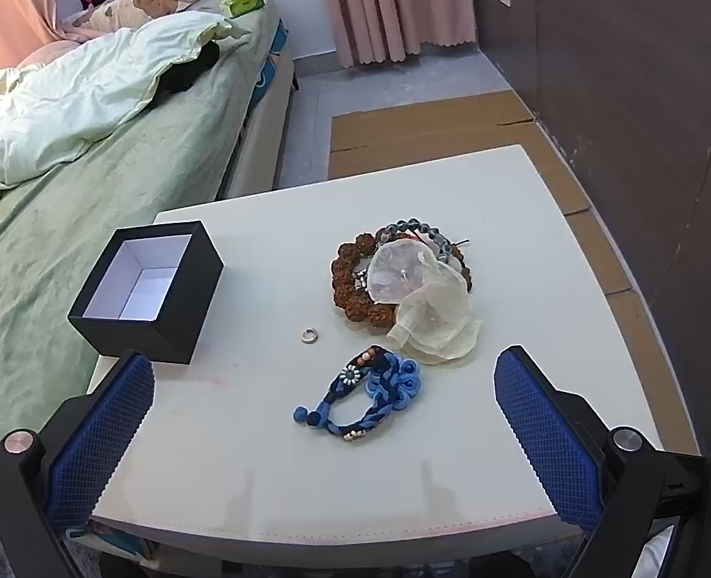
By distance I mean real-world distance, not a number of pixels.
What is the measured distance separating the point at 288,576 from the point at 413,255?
573 millimetres

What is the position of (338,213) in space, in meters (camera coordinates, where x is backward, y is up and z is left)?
(-0.433, 0.077, 0.018)

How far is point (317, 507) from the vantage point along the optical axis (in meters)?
0.249

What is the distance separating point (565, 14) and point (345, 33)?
1013 mm

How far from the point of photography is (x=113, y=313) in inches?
14.90

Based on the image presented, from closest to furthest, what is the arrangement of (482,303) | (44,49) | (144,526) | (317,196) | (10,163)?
(144,526)
(482,303)
(317,196)
(10,163)
(44,49)

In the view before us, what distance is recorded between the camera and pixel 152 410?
1.036 ft

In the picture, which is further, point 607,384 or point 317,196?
point 317,196

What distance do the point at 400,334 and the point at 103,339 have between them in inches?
10.00

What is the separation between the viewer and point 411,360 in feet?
0.952

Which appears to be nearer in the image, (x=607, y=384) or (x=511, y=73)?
(x=607, y=384)

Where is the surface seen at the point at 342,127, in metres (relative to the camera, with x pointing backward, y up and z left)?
(-1.426, 0.562, 0.039)

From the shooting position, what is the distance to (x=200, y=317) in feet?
1.197

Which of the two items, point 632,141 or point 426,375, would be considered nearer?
point 426,375

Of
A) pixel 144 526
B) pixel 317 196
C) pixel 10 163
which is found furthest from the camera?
pixel 10 163

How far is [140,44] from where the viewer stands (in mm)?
787

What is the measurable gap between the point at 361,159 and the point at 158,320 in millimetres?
1067

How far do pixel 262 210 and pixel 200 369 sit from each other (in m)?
0.198

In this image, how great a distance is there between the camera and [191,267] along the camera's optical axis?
35.2 centimetres

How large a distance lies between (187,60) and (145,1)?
1157 millimetres

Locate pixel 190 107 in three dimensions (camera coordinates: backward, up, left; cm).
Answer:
(-73.6, 34.9, 32.1)

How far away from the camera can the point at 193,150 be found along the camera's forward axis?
0.644 metres

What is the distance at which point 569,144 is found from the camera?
102.4cm
